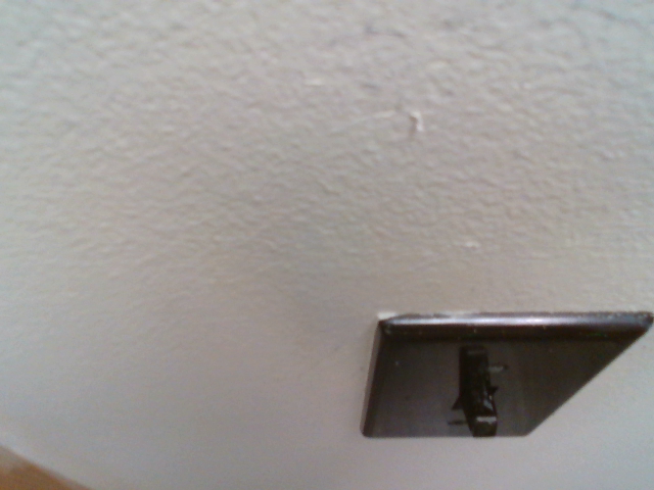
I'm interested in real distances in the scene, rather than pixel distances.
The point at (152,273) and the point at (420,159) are 6.7 centimeters apart.
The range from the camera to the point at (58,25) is 8.7 centimeters.
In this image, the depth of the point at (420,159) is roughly 10.9 centimeters.
